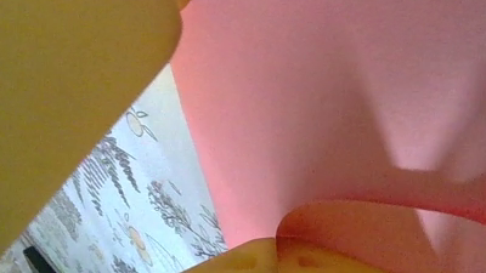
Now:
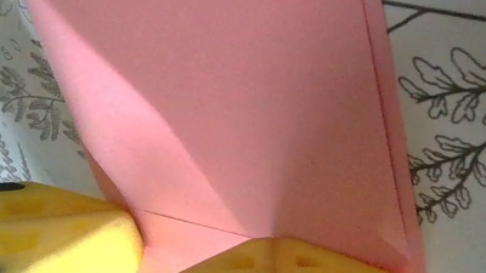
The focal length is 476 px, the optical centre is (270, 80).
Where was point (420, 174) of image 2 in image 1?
moved
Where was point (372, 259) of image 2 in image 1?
moved
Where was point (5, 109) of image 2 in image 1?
hidden
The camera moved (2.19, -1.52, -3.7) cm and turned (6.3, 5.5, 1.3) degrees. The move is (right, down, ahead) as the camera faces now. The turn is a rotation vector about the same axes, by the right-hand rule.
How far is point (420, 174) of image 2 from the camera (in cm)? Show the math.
Same point in image 1: it moved, so can't triangulate
Depth ≈ 6.6 cm
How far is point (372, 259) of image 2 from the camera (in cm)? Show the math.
Same point in image 1: it moved, so can't triangulate
Depth ≈ 7.7 cm
